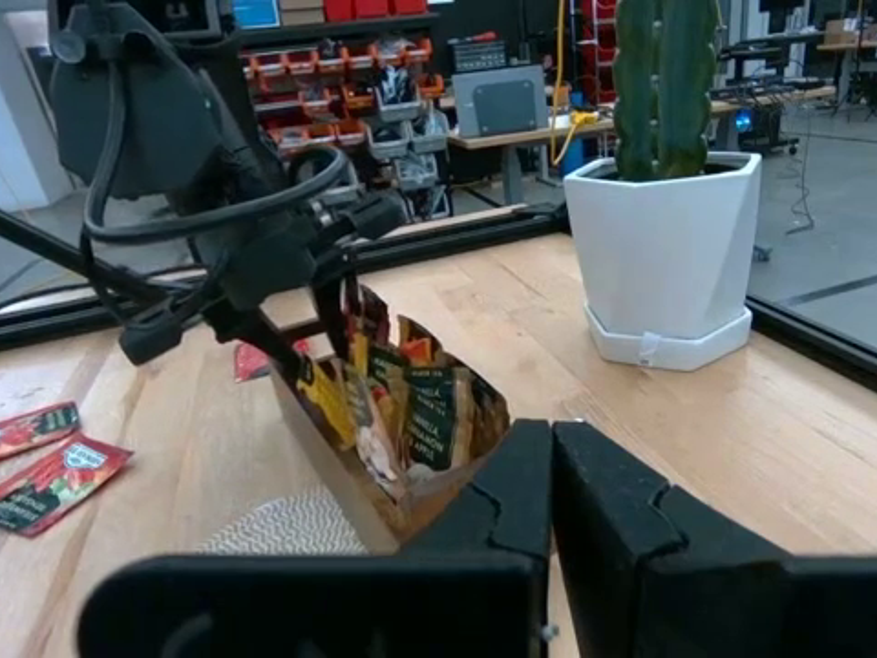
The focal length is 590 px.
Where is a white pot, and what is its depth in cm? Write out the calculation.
Location: (664, 231)
Opposite edges: (581, 269), (749, 258)
Apparent size = √((749 - 581)² + (269 - 258)²) = 168 px
Real size ≈ 12.1 cm
Depth = focal length · real size / apparent size = 590 · 12.1 / 168 = 42.5 cm
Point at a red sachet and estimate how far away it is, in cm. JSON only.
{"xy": [42, 492], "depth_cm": 38.2}
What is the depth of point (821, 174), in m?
4.41
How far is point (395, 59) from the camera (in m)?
2.08
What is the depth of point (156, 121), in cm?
25.5
